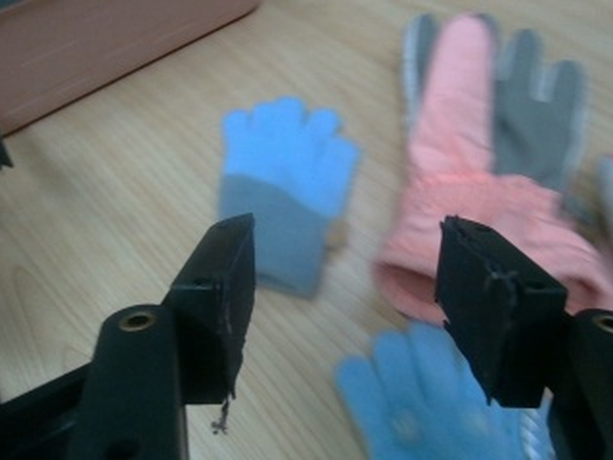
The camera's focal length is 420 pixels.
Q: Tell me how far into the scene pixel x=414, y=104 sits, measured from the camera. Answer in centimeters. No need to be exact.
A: 25 centimeters
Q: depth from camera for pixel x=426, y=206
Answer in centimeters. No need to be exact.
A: 20 centimeters
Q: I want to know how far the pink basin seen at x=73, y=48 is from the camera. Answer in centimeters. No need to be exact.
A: 26 centimeters
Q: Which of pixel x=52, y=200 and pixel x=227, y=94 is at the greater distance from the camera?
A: Pixel x=227, y=94
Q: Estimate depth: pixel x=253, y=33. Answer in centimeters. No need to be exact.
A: 32 centimeters
